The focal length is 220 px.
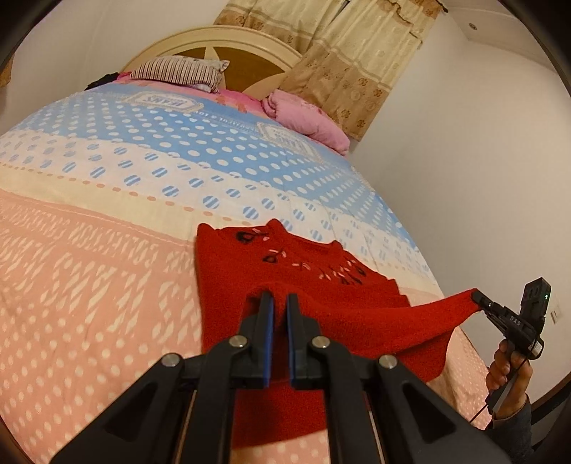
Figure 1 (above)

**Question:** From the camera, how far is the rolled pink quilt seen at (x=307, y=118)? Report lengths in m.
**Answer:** Somewhere near 1.109 meters.

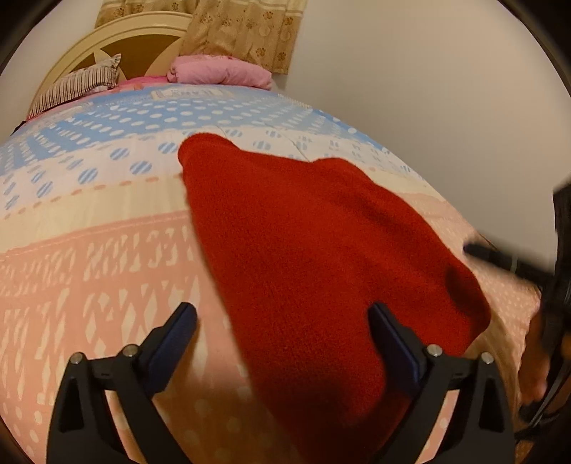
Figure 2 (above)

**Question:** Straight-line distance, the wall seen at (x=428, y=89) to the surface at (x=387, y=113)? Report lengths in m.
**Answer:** 0.378 meters or so.

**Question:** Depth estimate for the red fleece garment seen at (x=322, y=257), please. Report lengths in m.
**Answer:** Somewhere near 0.121 meters.

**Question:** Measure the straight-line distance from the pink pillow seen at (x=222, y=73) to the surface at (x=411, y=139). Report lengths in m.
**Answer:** They're about 1.189 meters apart.

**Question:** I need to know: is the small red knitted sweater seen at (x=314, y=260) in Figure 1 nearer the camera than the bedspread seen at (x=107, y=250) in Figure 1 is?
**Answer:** No

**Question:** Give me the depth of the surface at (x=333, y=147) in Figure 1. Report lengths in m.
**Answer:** Depth: 1.240 meters.

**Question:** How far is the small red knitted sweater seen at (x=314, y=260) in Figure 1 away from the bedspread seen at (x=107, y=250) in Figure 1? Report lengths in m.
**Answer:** Somewhere around 0.310 meters.

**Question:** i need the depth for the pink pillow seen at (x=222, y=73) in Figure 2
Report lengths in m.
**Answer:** Roughly 0.813 meters.

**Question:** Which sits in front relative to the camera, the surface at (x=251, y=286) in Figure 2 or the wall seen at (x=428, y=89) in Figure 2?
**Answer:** The nearer one is the surface at (x=251, y=286) in Figure 2.

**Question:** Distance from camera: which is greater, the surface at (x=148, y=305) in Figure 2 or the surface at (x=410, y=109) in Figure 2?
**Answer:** The surface at (x=410, y=109) in Figure 2, it's more distant.

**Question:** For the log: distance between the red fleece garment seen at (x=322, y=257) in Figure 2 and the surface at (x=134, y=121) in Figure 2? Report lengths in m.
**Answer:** That's roughly 0.468 meters.

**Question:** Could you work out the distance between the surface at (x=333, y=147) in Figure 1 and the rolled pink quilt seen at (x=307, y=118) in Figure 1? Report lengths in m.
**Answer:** My estimate is 0.252 meters.

